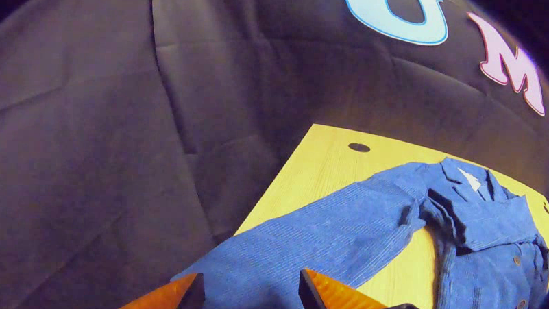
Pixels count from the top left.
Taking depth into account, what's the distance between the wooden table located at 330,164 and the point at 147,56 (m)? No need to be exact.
0.50 m
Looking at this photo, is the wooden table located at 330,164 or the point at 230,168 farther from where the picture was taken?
the point at 230,168
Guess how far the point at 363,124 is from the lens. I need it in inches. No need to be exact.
24 in
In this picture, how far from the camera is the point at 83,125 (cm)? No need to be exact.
32 cm
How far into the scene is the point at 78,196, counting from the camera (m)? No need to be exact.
0.31 m
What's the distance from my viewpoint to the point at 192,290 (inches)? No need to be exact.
4 in
